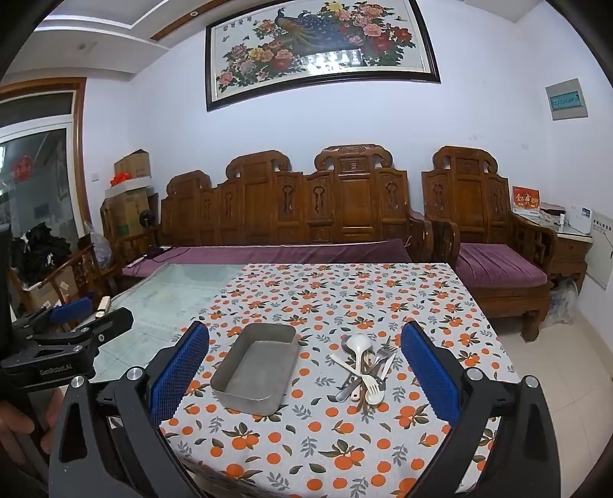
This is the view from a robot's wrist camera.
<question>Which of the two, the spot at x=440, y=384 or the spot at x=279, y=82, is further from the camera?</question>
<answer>the spot at x=279, y=82</answer>
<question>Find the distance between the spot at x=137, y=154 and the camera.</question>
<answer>1.72 m</answer>
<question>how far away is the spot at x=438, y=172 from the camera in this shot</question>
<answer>1.31 m</answer>
